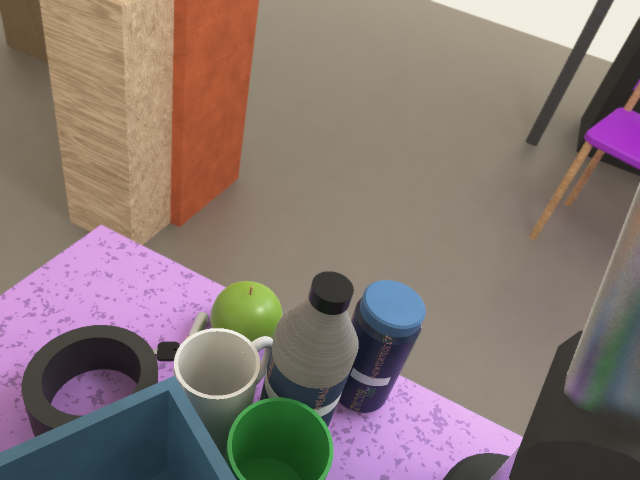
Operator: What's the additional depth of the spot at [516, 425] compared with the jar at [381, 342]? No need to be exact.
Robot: About 955 mm.
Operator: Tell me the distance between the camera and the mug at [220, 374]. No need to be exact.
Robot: About 473 mm.
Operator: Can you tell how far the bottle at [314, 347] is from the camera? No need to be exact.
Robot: About 379 mm.
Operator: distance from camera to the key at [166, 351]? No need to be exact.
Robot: About 522 mm.
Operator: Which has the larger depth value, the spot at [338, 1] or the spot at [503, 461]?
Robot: The spot at [338, 1].
